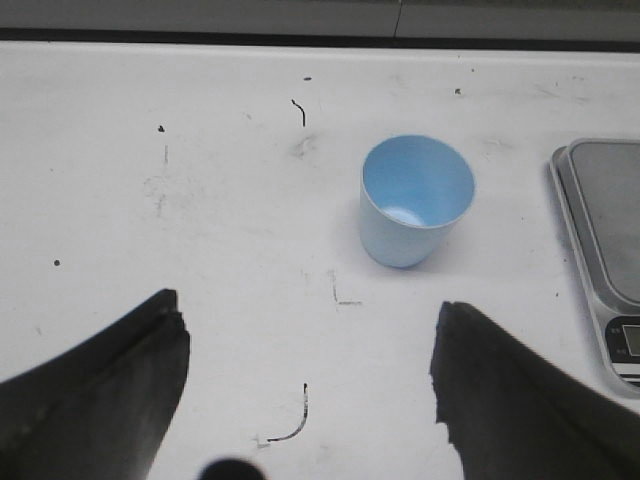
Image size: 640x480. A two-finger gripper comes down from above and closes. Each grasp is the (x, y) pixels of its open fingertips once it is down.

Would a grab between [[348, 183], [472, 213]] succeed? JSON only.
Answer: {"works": true}

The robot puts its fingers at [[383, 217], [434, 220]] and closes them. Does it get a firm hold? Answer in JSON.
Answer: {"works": false, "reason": "too_narrow"}

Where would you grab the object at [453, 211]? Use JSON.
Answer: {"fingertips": [[350, 180], [471, 222]]}

